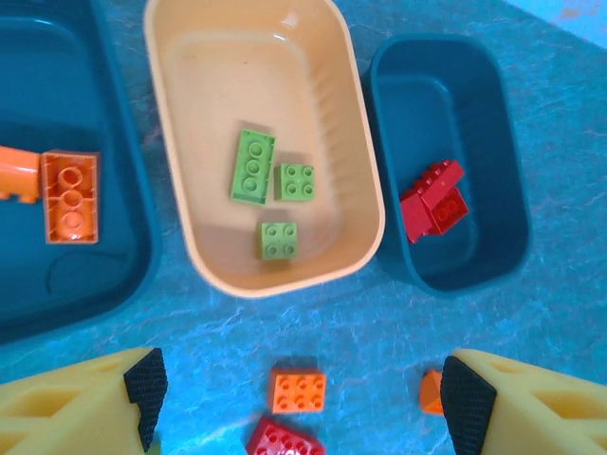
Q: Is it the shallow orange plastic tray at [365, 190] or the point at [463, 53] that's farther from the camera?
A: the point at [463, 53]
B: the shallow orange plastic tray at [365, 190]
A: A
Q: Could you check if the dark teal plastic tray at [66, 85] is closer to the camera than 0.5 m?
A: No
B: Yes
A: B
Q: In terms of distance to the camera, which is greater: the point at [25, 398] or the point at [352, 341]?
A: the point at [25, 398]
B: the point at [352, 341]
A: B
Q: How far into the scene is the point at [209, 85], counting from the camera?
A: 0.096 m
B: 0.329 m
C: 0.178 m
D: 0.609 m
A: B
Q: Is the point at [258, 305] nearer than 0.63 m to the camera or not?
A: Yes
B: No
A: A
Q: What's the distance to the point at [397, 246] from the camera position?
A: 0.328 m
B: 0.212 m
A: A
